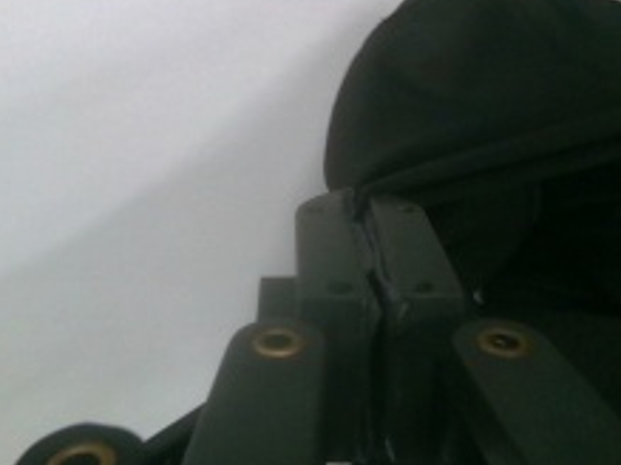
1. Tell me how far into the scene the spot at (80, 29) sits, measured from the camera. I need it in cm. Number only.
23.3
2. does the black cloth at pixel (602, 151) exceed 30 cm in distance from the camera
No
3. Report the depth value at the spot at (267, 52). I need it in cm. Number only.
24.8
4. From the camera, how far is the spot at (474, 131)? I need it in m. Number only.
0.167
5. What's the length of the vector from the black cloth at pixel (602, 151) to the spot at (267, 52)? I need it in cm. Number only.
14.3
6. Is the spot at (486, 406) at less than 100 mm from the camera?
Yes
